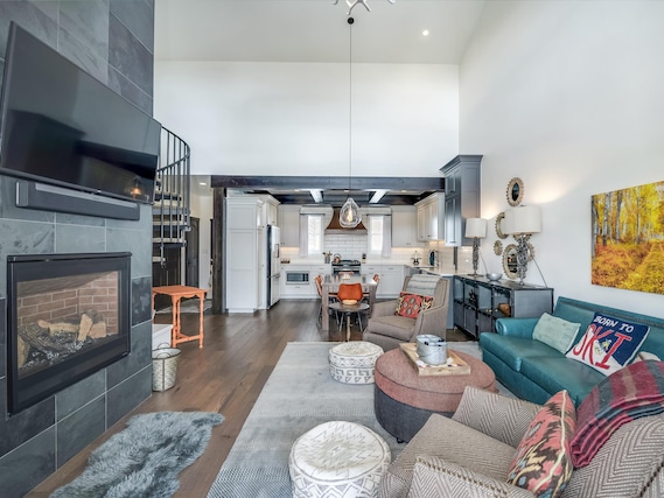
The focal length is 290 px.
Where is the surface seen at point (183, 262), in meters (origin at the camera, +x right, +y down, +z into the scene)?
(-3.39, 0.32, 6.93)

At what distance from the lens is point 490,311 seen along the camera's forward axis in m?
3.63

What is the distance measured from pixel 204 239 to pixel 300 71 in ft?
14.3

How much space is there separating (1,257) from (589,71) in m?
4.48

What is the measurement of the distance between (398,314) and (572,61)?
321cm

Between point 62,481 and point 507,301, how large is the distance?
13.0ft

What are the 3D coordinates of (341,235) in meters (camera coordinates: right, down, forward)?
(0.26, -0.37, 7.67)

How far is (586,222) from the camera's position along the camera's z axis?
2.67 metres

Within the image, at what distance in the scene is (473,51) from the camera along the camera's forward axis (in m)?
4.89

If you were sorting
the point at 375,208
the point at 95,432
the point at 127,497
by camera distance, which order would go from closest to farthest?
the point at 127,497, the point at 95,432, the point at 375,208

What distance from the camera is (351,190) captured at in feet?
19.0

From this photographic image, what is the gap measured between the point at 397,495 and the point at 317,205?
266 inches

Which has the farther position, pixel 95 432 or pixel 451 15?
pixel 451 15

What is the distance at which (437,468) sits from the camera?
0.87 m

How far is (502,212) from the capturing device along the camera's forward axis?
13.4ft

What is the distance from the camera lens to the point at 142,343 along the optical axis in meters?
2.53

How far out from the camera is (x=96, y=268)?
207 cm

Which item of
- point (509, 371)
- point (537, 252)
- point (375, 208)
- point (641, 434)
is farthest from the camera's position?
point (375, 208)

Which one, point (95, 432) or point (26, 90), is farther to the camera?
point (95, 432)

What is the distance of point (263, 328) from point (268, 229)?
7.32 ft

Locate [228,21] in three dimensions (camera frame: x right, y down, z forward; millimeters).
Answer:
(-1698, -3751, 4934)

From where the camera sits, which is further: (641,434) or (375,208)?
(375,208)

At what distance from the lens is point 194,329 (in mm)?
4710
